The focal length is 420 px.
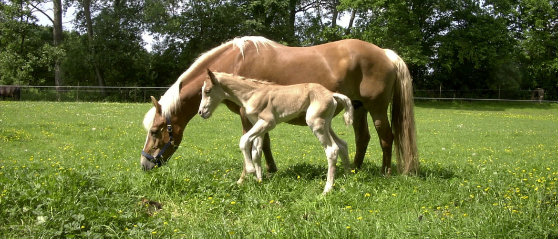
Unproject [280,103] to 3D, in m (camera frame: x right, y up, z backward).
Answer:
(0.01, 0.18, -4.62)

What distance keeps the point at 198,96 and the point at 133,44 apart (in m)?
26.9

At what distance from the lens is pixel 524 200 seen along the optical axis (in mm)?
4047

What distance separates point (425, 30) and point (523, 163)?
2702cm

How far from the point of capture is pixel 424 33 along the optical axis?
31.5 metres

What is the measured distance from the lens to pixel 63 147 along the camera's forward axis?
8.31 meters

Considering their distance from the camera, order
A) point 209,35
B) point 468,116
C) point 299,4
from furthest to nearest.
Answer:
point 299,4 → point 209,35 → point 468,116

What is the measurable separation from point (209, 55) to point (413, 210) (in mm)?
3113

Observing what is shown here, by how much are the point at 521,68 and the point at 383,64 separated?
3499 cm

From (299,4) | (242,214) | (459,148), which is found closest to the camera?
(242,214)

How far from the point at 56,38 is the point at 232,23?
13.3 metres

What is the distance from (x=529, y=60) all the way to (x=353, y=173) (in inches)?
1414

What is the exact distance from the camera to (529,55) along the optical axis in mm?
33812

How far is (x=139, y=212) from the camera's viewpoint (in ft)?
12.3

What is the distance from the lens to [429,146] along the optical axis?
10562mm

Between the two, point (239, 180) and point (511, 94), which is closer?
point (239, 180)

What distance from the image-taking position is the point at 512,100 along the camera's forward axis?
1204 inches

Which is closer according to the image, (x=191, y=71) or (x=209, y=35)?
(x=191, y=71)

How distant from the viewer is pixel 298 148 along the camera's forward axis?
923 cm

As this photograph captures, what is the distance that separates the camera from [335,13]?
112ft

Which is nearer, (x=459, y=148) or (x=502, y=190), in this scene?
(x=502, y=190)

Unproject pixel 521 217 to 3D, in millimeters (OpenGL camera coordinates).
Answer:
(1952, -789, -3352)

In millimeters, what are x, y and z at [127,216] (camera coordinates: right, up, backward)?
(-1295, -826, -3561)
